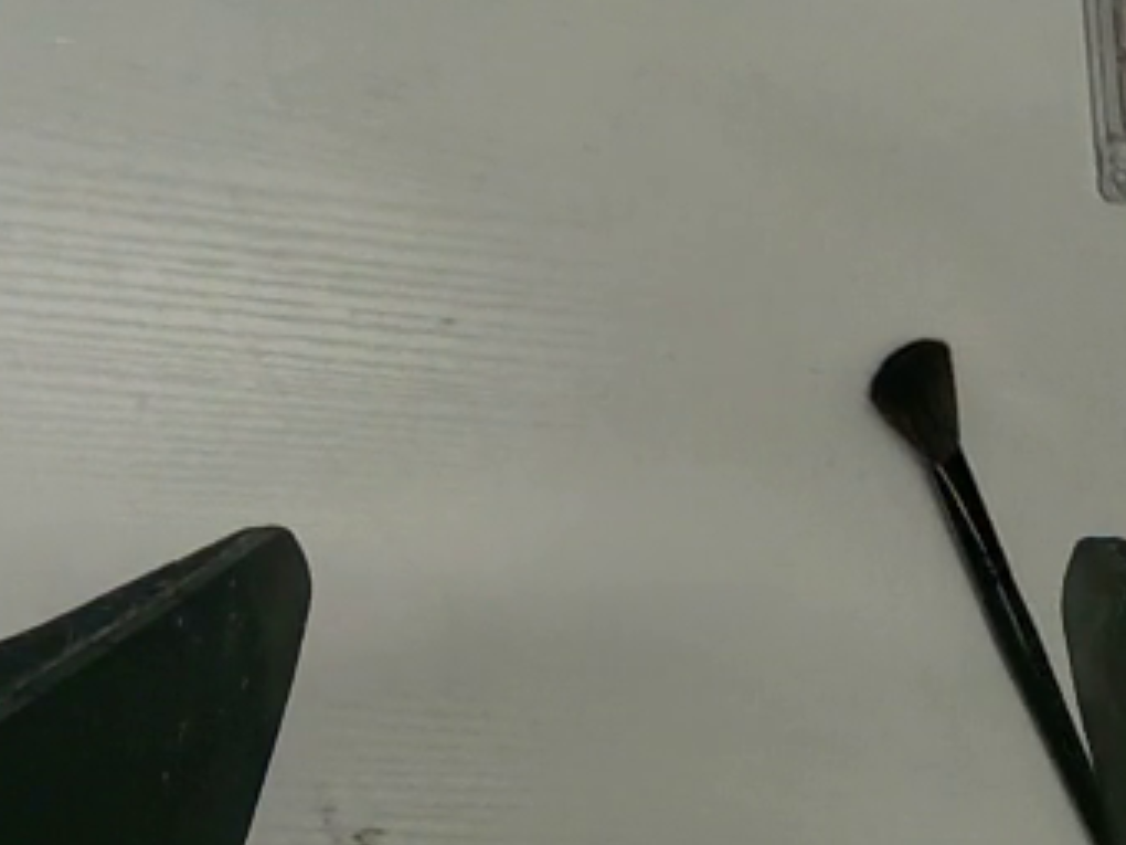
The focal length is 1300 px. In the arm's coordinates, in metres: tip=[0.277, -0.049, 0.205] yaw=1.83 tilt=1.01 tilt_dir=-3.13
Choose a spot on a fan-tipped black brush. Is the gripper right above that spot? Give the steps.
Fan-tipped black brush: at (995, 571)
Going straight down, the gripper lands at: (435, 531)
Error right in the picture ≈ 0.156 m
Error up in the picture ≈ -0.011 m
Picture right, in the arm's axes = (cos(yaw), sin(yaw)) = (cos(1.83), sin(1.83)) = (-0.256, 0.967)
Picture up, in the arm's axes = (-sin(yaw), cos(yaw)) = (-0.967, -0.256)
Move = error right × picture right + error up × picture up = 0.156 × (-0.256, 0.967) + (-0.011) × (-0.967, -0.256) = (-0.029, 0.154) m
Goal = tip + move = (0.277, -0.049) + (-0.029, 0.154) = (0.248, 0.105) m
Distance to move = √((-0.029)² + 0.154²) = 0.157 m
Lined up (within 0.02 m)? 0.157 ≥ 0.02, so no
